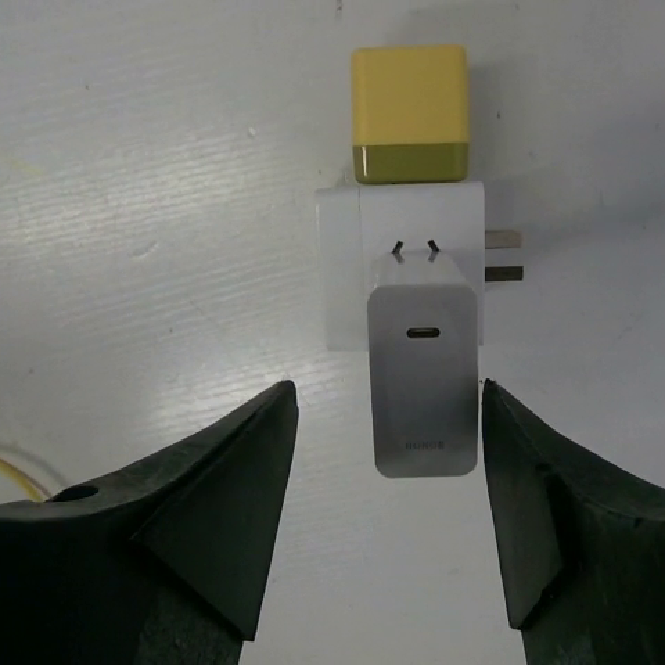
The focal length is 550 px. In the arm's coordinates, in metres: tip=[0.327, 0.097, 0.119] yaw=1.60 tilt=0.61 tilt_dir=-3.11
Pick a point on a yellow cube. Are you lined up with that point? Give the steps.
Yellow cube: at (409, 89)
Where the gripper would land if it went straight down: (386, 397)
Offset right in the picture: about 0.007 m
Offset up in the picture: about 0.087 m
Picture right, in the arm's axes = (cos(yaw), sin(yaw)) = (cos(1.60), sin(1.60)) = (-0.029, 1.000)
Picture up, in the arm's axes = (-sin(yaw), cos(yaw)) = (-1.000, -0.029)
Move = offset right * picture right + offset up * picture up = 0.007 * (-0.029, 1.000) + 0.087 * (-1.000, -0.029) = (-0.087, 0.004) m
New position = tip + move = (0.327, 0.097) + (-0.087, 0.004) = (0.240, 0.101) m
Length of the move = sqrt((-0.087)^2 + 0.004^2) = 0.087 m
Lined up (within 0.02 m)? 0.087 >= 0.02, so no
